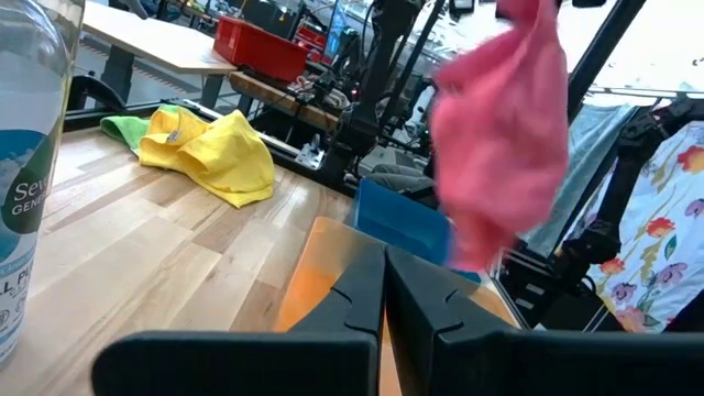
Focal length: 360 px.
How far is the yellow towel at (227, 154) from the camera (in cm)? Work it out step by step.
Real size: about 21.1 cm
Edge pixels: (150, 120), (273, 175)
Size in the image = sqrt((273 - 150)^2 + (175 - 120)^2) = 135 px
Depth = focal length * real size / size in the image = 360 * 21.1 / 135 = 56.3 cm
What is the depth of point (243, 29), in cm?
181.8
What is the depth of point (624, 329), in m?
2.012
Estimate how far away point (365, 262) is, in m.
0.089
